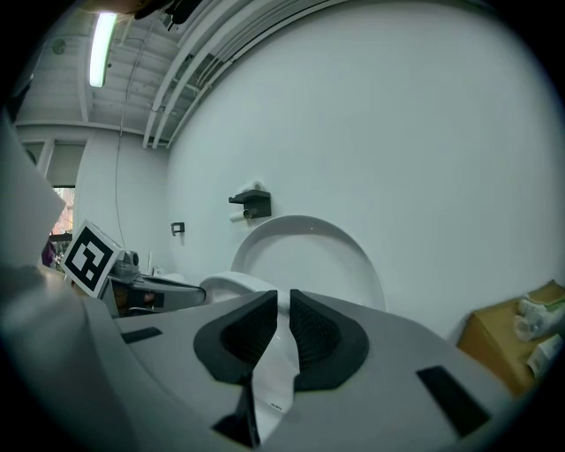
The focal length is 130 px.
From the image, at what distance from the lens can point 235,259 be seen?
1.027ft

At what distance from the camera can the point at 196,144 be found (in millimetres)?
1035

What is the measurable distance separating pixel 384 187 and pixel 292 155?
0.338m

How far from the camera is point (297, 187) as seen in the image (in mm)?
473

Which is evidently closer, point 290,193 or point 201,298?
point 201,298

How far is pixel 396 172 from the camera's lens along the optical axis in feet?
0.965

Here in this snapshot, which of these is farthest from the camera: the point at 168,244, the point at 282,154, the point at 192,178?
the point at 168,244

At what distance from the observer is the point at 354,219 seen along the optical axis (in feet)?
1.213

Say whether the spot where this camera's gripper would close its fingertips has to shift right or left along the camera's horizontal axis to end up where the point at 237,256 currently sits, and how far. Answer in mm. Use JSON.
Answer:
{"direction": "left", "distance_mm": 103}

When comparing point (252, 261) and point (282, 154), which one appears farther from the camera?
point (282, 154)

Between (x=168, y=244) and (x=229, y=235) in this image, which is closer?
(x=229, y=235)

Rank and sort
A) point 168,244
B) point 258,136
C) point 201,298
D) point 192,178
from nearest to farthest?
point 201,298 < point 258,136 < point 192,178 < point 168,244

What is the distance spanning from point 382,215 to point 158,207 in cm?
263.2

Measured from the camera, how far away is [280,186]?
51.4 centimetres

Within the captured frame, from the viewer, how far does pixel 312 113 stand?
0.423 m

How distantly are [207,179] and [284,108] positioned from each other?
686 millimetres

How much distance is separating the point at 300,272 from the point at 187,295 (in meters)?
0.197

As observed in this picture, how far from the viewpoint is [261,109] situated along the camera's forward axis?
1.861ft

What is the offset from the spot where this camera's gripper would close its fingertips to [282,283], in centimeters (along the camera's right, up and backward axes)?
(0.5, -7.2, -16.9)

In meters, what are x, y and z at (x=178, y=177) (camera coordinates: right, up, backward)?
(-1.221, 0.564, -1.289)

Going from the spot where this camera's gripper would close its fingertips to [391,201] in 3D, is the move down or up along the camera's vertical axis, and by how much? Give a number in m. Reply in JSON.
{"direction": "up", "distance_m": 0.120}

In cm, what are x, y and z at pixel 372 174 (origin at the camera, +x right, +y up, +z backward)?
(26.2, 15.0, -33.3)

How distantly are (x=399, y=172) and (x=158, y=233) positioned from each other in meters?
2.695

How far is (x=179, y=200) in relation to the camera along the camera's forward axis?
1.231 m

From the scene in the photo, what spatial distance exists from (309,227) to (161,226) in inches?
96.40

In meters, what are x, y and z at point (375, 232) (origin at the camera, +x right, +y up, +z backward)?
(0.263, -0.019, -0.336)

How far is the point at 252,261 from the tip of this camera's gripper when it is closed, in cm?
23.0
